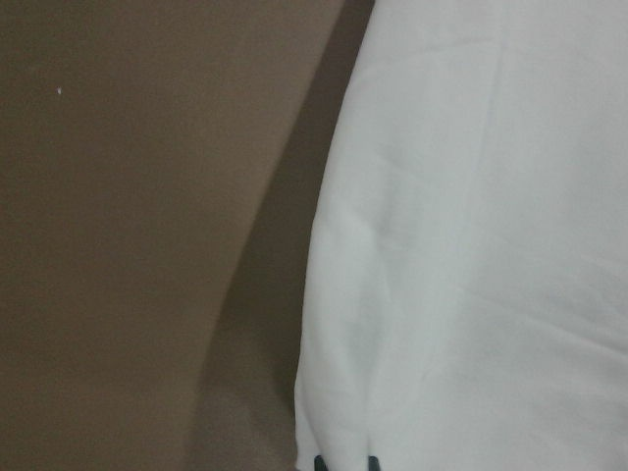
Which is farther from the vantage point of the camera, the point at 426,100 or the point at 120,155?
the point at 426,100

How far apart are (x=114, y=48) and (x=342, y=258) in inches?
4.41

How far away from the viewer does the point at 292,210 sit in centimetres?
18.1

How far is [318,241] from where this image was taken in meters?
0.170

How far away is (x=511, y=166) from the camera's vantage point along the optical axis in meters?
0.201

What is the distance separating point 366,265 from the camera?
6.83 inches

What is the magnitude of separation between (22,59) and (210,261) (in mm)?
95

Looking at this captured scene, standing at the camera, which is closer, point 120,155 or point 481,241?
point 120,155

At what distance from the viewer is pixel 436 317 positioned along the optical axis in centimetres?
19.2

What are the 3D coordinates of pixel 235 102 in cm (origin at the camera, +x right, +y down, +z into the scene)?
(-3.0, -5.2, 17.4)

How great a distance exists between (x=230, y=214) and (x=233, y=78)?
2.02 inches

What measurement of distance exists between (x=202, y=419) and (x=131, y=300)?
0.174ft

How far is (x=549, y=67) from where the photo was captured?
0.202 meters

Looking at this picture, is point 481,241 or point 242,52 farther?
point 481,241

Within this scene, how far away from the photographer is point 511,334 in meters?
0.205

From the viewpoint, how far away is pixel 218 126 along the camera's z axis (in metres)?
0.173

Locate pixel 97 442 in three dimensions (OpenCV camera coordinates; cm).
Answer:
(-7.9, 7.5, 16.6)

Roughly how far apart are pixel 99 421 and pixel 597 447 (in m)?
0.223

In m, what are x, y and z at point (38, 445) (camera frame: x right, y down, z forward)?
(-0.098, 0.074, 0.162)

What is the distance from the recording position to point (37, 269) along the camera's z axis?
0.160 metres

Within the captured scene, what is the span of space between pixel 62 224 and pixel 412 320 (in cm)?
13.6
